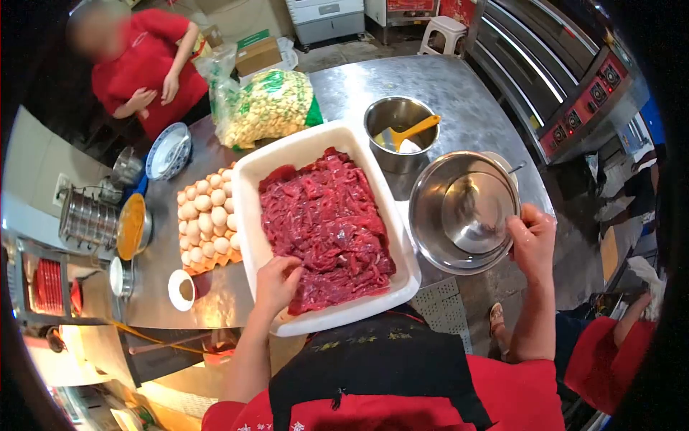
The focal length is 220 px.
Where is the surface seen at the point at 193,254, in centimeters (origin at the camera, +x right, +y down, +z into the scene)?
(-39.6, 10.3, 51.2)

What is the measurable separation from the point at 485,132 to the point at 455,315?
39.29 inches

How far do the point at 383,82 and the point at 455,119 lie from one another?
27.2cm

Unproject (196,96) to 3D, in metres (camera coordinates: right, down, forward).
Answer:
(-0.684, -0.586, 0.795)

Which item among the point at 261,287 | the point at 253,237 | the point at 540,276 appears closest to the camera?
the point at 540,276

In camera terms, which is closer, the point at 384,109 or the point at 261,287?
the point at 261,287

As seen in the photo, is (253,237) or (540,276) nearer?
(540,276)

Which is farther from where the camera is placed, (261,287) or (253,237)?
(253,237)

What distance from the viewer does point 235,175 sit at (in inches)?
18.39

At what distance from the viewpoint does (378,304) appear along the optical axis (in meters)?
0.361

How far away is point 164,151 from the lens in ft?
2.215

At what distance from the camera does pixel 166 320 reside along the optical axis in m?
0.542

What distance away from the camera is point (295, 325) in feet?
1.200

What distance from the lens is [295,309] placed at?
0.440 meters

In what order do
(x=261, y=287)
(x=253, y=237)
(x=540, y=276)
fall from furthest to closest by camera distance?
(x=253, y=237) > (x=261, y=287) > (x=540, y=276)

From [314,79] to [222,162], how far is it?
1.446 ft

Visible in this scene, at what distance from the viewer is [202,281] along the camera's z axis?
21.62 inches

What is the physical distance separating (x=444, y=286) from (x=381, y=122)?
3.265 feet

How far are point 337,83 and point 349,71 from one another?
3.09 inches

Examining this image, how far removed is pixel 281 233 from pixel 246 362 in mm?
299

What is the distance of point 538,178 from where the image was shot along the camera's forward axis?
466mm

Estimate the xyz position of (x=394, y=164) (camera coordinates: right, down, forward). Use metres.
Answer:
(0.150, -0.137, 0.550)

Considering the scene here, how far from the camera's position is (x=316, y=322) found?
36.3 centimetres
